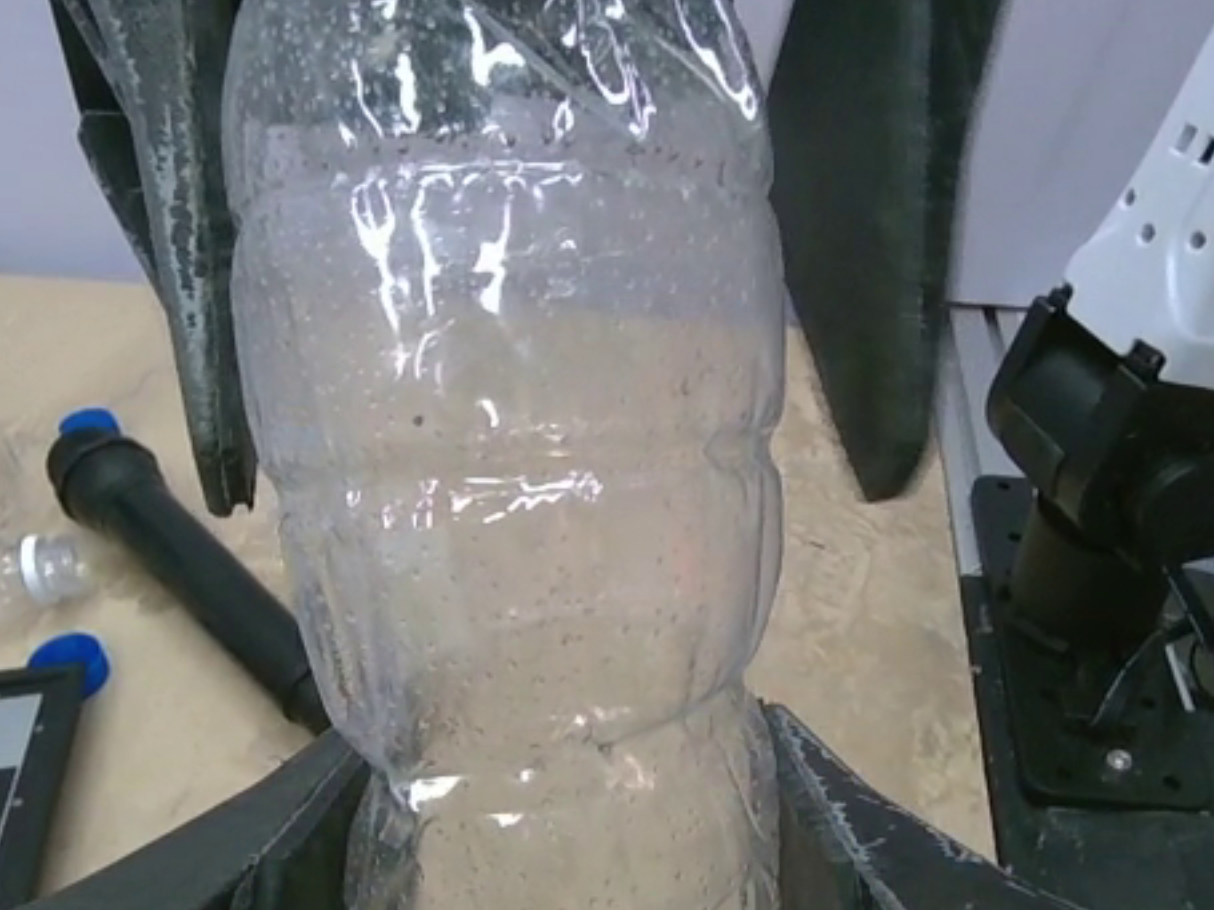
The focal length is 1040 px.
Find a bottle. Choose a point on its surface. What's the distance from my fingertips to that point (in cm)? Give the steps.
Where the fingertips would meet: pixel (578, 735), depth ≈ 14.8 cm
Bottle: pixel (508, 300), depth ≈ 8.9 cm
Ahead = object depth - fingertip depth = 8.9 - 14.8 = -5.9 cm
Right of the fingertips ≈ -0.3 cm
Down from the fingertips ≈ -4.7 cm
Distance = √(ahead² + right² + down²) = √((-5.9)² + (-0.3)² + (-4.7)²) = 7.5 cm
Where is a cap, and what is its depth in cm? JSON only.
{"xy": [70, 649], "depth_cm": 44.1}
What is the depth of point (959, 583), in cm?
49.5
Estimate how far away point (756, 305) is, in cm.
10.2
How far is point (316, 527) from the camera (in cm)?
9.1
